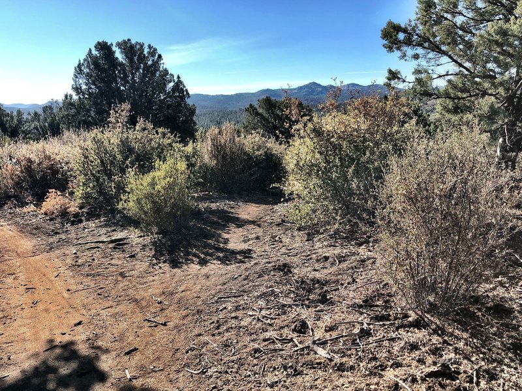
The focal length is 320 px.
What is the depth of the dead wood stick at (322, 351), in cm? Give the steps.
Endpoints: (310, 342), (333, 359)
Actual size: about 21.9 cm
Apparent size = sqrt((333 - 310)^2 + (359 - 342)^2) = 29 px
Depth = focal length * actual size / apparent size = 320 * 21.9 / 29 = 241.7 cm
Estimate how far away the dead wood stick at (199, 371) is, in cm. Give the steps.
Endpoints: (184, 369), (209, 368)
Actual size: about 19.8 cm
Apparent size = sqrt((209 - 184)^2 + (369 - 368)^2) = 25 px
Depth = focal length * actual size / apparent size = 320 * 19.8 / 25 = 253.4 cm
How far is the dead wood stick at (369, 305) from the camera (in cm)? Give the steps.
Endpoints: (353, 305), (390, 305)
Actual size: about 32.6 cm
Apparent size = 390 - 353 = 37 px
Depth = focal length * actual size / apparent size = 320 * 32.6 / 37 = 281.9 cm
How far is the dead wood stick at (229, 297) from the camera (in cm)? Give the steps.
Endpoints: (216, 298), (246, 294)
Actual size: about 33.7 cm
Apparent size = sqrt((246 - 216)^2 + (298 - 294)^2) = 30 px
Depth = focal length * actual size / apparent size = 320 * 33.7 / 30 = 359.5 cm
